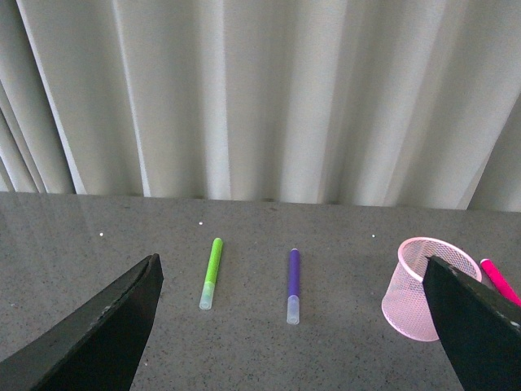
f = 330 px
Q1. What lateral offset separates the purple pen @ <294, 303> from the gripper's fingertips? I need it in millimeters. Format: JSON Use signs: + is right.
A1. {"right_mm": 37}

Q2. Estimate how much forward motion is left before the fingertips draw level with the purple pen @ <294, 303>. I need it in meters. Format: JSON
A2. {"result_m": 0.230}

